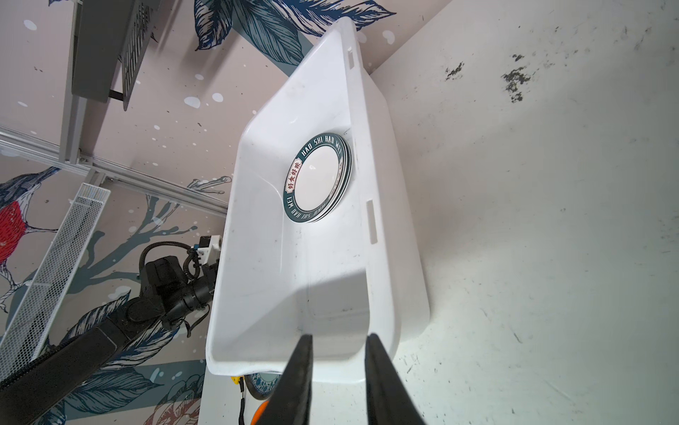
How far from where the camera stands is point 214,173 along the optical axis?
2.497 ft

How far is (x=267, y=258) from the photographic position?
456 mm

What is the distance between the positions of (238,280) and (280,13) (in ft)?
1.467

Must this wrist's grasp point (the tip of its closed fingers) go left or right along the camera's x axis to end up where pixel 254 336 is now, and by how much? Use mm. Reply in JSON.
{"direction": "left", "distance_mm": 135}

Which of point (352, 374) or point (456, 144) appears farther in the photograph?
point (456, 144)

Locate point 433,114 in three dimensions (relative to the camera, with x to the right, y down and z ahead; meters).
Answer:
(0.145, -0.135, 0.365)

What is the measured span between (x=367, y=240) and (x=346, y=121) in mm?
345

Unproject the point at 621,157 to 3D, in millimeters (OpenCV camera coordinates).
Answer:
(253, -43, 212)

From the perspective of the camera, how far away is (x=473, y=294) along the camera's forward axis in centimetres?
26.0

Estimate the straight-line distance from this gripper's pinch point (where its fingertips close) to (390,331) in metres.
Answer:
0.081

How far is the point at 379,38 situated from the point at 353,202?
0.309 m

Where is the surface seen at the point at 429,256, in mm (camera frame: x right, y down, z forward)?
(117, 56, 305)

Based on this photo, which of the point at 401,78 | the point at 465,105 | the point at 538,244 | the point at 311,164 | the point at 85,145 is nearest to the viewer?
the point at 538,244

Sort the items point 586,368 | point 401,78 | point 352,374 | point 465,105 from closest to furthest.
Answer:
point 352,374 → point 586,368 → point 465,105 → point 401,78

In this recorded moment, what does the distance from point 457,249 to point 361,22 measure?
0.415 m

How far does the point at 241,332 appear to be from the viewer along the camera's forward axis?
1.229 ft

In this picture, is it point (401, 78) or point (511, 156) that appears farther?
point (401, 78)

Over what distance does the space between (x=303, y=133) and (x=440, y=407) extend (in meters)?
0.475

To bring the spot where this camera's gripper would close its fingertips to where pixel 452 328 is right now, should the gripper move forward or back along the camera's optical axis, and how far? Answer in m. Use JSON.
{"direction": "forward", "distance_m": 0.171}

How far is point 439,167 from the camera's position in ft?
1.089

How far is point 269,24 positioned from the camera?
17.31 inches

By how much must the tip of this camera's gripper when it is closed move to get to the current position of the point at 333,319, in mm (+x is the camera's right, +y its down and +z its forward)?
(-7, 114, 287)

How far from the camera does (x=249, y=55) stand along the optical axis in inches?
18.91

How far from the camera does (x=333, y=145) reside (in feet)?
1.523

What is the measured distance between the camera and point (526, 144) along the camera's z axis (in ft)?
0.875

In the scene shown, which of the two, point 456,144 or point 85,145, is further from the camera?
point 85,145

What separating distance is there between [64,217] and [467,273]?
2.937ft
